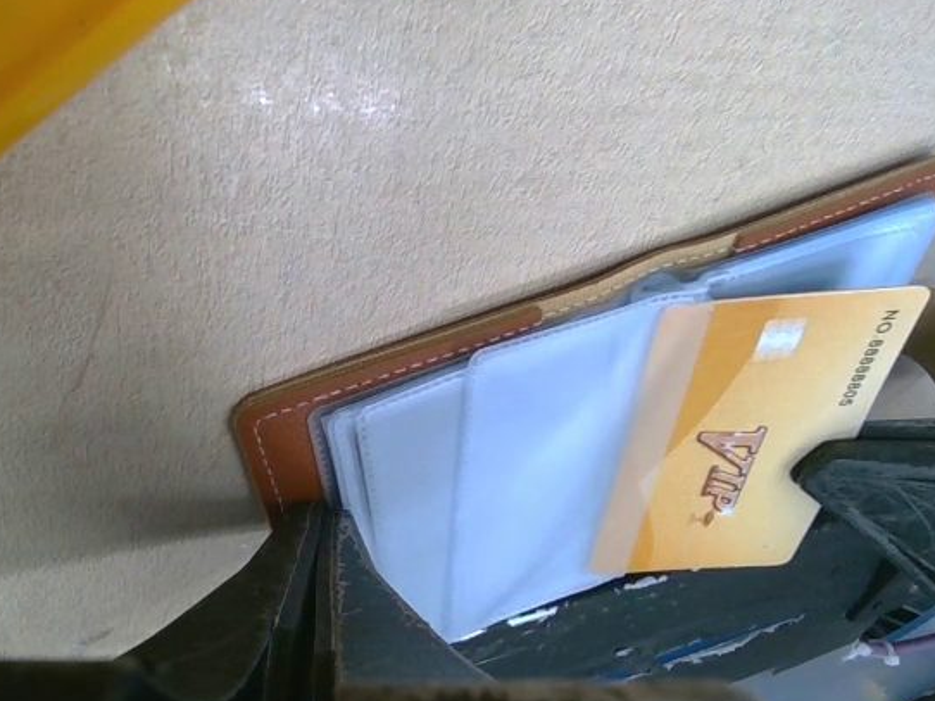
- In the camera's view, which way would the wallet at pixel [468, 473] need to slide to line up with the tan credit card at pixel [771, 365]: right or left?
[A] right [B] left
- A
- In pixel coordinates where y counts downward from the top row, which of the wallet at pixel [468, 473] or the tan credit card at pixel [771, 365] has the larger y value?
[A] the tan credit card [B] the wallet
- B
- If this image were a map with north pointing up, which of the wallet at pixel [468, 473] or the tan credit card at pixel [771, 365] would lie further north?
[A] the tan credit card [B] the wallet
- A
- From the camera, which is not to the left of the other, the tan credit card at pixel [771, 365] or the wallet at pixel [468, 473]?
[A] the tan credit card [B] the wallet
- A
